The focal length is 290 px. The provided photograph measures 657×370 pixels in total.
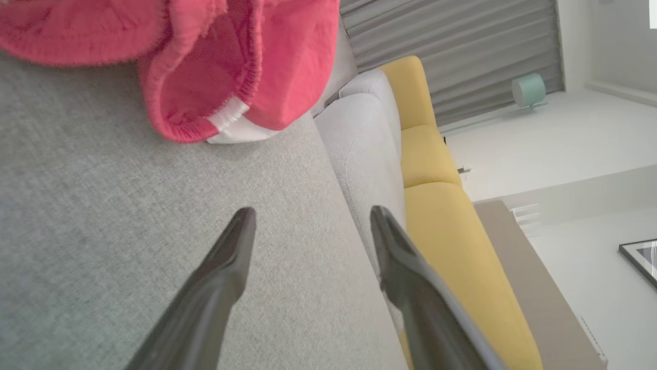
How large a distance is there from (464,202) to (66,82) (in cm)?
161.6

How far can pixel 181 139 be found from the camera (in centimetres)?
13.7

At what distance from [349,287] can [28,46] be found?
1.039 ft

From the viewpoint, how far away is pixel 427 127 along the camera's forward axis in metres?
2.66

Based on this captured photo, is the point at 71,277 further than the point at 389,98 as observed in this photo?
No

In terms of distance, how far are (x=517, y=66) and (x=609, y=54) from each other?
2.491ft

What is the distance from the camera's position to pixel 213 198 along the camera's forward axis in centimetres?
16.8

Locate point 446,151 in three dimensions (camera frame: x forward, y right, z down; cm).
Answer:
(216.6, 85.2, -24.4)

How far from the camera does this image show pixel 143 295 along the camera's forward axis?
120 millimetres

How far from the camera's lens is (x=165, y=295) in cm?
12.8

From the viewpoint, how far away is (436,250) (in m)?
1.17

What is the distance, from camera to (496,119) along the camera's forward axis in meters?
3.19

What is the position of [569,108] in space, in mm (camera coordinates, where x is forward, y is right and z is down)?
(2754, 2225, -702)

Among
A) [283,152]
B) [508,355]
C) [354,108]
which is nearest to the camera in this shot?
[283,152]

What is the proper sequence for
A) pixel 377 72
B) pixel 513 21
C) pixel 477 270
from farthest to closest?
pixel 513 21 > pixel 377 72 > pixel 477 270

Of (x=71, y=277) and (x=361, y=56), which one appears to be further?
(x=361, y=56)

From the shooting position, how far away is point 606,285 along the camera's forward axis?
4.633ft

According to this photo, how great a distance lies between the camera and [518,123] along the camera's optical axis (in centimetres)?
285.9

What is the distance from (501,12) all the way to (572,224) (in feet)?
7.74

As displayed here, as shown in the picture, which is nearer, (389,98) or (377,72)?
(389,98)

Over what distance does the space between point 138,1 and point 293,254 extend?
0.611ft

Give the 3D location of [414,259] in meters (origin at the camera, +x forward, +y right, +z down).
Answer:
(0.079, 0.023, 0.020)

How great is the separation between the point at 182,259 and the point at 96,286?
0.04 m
